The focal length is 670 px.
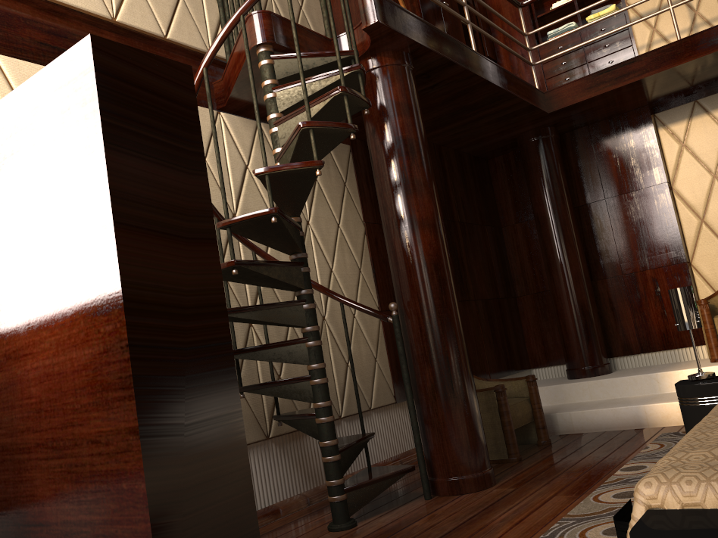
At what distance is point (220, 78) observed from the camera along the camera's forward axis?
3849mm

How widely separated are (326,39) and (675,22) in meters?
2.47

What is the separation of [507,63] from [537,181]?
52.3 inches

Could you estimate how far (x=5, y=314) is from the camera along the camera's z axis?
180cm

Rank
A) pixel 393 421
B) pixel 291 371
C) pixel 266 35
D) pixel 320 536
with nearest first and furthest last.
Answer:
pixel 320 536 < pixel 266 35 < pixel 291 371 < pixel 393 421

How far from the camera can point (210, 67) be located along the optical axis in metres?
3.81

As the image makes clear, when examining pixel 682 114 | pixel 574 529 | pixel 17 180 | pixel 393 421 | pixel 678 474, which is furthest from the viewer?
pixel 682 114

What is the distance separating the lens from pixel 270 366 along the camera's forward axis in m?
3.33

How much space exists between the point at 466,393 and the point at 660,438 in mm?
1208

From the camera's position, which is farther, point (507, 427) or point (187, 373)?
point (507, 427)

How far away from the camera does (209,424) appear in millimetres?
1607

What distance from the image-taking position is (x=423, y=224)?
331 cm

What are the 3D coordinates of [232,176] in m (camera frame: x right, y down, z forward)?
(-0.68, -0.50, 3.61)

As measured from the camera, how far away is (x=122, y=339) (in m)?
1.49

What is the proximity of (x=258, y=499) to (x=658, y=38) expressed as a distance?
440 centimetres

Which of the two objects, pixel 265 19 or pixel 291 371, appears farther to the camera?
pixel 291 371

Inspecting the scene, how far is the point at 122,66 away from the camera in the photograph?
163cm

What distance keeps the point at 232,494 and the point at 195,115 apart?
3.21 feet

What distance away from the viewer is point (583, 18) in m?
5.67

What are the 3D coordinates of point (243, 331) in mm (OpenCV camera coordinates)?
(-591, 317, 3433)

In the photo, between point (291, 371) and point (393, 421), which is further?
point (393, 421)

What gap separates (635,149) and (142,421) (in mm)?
4653

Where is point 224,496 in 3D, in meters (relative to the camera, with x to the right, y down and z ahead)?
(-0.32, 0.54, 1.60)
